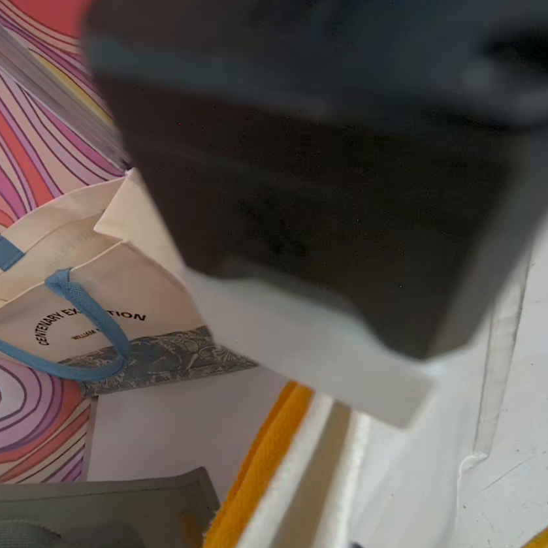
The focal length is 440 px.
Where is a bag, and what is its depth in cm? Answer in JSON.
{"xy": [75, 300], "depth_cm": 40.8}
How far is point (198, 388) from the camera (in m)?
0.581
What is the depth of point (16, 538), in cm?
30.4
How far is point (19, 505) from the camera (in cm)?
34.8
